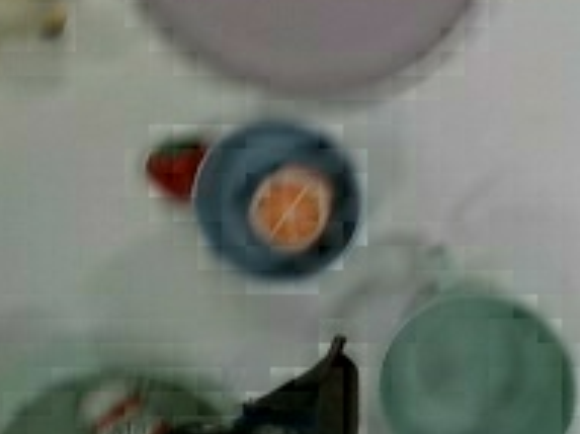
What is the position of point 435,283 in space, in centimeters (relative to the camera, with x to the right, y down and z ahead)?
(9.6, 4.4, 61.0)

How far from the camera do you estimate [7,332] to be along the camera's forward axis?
2.103 ft

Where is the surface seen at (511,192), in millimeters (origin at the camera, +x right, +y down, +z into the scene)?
(146, -16, 608)

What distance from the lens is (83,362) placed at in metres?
0.636

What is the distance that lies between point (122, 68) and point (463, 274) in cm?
26.1

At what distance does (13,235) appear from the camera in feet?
2.087

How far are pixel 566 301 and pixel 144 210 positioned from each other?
285 millimetres

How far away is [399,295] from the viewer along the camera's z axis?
61.1 cm

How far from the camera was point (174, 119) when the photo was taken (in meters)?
0.629

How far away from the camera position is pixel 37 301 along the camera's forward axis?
641 millimetres

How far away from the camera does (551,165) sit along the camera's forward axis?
604 millimetres

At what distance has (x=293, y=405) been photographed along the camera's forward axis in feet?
0.441

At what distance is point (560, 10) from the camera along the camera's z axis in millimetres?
605

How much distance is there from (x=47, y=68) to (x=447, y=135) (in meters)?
0.266

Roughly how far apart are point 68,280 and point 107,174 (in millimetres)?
75

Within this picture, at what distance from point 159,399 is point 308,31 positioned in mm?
259

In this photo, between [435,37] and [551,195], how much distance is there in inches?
5.07

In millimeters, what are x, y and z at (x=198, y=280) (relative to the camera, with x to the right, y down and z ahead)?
(-60, 42, 630)
